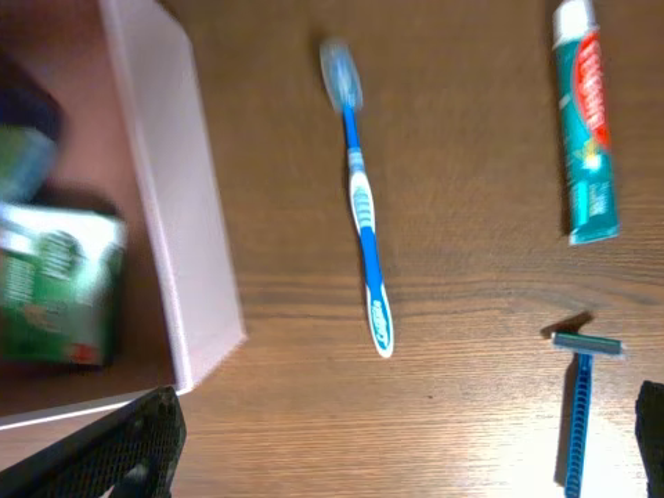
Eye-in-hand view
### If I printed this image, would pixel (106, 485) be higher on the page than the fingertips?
No.

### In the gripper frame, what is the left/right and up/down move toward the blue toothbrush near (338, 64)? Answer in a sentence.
Aligning the claw with the blue toothbrush near (338, 64) in the gripper's frame takes 3.6 cm to the left and 6.0 cm up.

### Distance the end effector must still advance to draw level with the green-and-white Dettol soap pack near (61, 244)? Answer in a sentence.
Along the gripper's pointing direction, the green-and-white Dettol soap pack near (61, 244) lies ahead of the fingertips by 15.3 cm.

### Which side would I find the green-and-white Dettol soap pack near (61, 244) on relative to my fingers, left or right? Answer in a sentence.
Relative to the end effector, the green-and-white Dettol soap pack near (61, 244) falls on the left.

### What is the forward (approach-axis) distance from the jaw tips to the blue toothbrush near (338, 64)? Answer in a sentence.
The approach depth from the fingertips to the blue toothbrush near (338, 64) is about 20.9 cm.

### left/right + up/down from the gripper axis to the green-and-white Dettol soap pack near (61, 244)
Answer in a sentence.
In the end effector's frame, pointing the fingers straight at the green-and-white Dettol soap pack near (61, 244) calls for a shift of 18.8 cm to the left and 3.0 cm down.

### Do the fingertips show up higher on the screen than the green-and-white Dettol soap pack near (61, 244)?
No.

